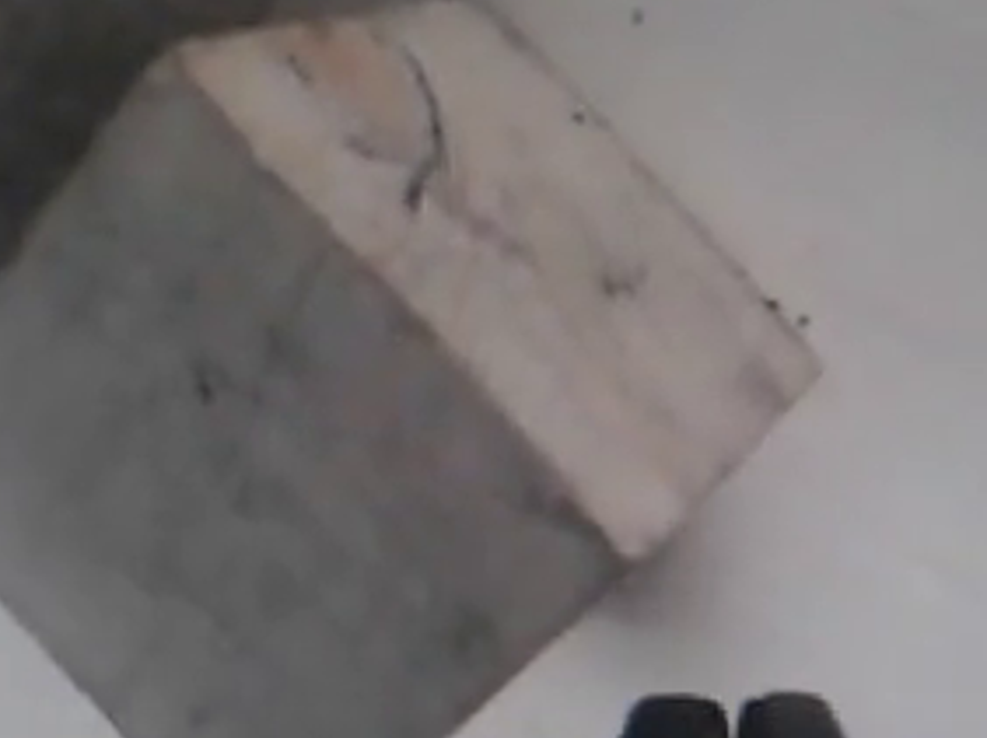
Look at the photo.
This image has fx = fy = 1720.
Before I pick it up, is the smallest cube near column 358, row 358 wider than 0.07m?
Answer: No.
Where along the depth axis is the smallest cube near column 358, row 358, counting from the camera? Tell me briefly.
Answer: It's about 0.096m away.
